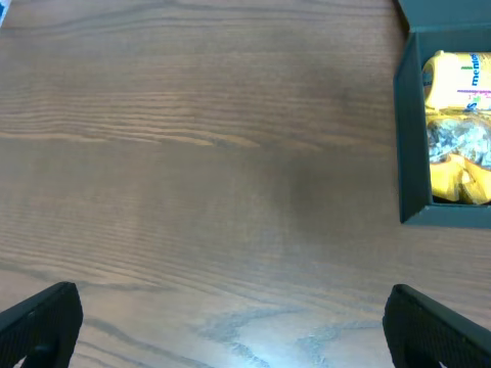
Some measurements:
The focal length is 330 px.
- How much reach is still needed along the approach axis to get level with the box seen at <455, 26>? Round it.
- 0.28 metres
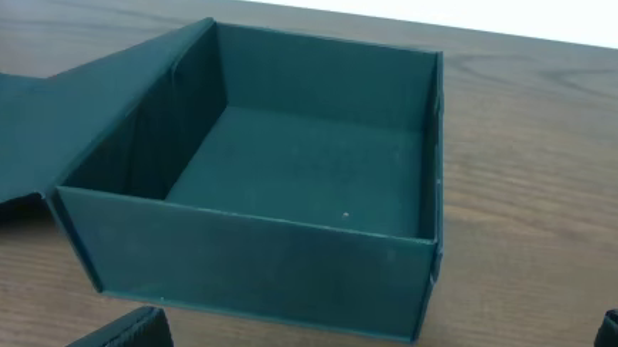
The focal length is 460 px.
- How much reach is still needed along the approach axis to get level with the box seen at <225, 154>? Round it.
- 0.25 metres
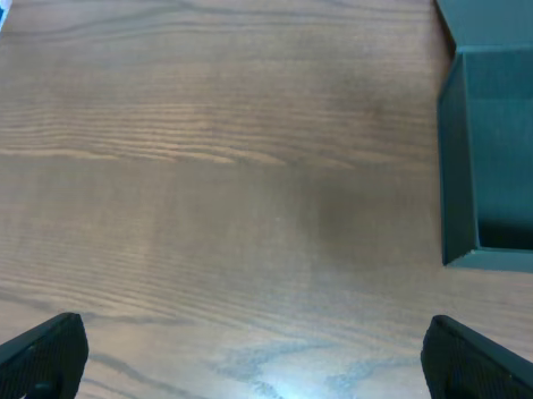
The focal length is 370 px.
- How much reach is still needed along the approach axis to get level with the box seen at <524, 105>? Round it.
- 0.31 metres
